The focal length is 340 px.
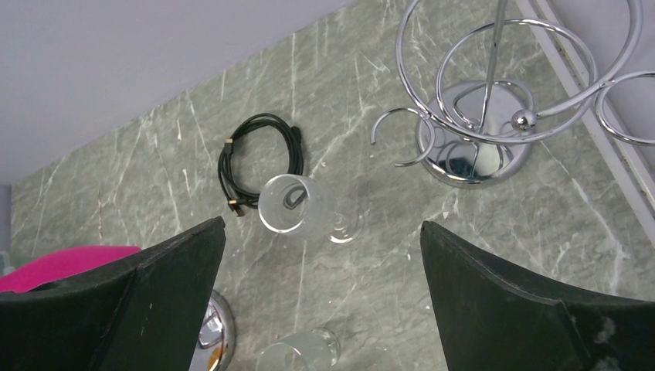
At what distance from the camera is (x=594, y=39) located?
0.429m

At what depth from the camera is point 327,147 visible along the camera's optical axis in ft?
1.734

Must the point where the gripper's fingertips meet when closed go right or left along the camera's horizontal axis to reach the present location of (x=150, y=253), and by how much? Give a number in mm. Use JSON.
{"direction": "left", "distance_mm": 49}

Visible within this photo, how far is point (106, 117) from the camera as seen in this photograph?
0.675 meters

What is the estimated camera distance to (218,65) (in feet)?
2.048

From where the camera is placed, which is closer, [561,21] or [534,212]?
[534,212]

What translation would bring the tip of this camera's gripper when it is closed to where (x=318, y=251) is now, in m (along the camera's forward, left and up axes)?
(0.350, 0.017, -0.082)

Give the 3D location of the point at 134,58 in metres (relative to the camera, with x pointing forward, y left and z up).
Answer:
(0.560, 0.336, 0.211)

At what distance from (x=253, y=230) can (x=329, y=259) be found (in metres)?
0.139

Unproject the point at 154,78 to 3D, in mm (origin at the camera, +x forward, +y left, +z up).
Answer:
(611, 330, 194)

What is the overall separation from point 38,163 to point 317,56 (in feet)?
2.273

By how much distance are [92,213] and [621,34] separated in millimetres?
911

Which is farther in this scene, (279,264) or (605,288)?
(279,264)

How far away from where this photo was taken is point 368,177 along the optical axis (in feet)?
1.627

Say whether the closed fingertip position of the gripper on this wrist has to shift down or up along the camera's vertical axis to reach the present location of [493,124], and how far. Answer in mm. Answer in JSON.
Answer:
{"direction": "up", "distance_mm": 99}

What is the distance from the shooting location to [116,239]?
64.4 cm

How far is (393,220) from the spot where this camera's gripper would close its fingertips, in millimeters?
336

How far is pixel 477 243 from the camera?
1.406 feet

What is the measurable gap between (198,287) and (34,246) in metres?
0.858

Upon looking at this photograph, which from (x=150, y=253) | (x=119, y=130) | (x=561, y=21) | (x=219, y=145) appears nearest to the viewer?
(x=150, y=253)

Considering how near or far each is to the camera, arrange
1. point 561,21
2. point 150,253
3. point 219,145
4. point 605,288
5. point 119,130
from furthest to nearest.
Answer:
point 119,130 → point 219,145 → point 561,21 → point 605,288 → point 150,253

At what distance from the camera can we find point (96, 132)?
707mm

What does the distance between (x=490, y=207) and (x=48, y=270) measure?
1.600ft

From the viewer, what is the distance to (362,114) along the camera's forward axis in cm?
51.8

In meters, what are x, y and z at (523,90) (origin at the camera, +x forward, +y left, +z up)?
(0.446, -0.254, 0.126)

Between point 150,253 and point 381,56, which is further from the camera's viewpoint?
point 381,56

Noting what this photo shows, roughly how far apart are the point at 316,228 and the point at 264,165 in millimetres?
240
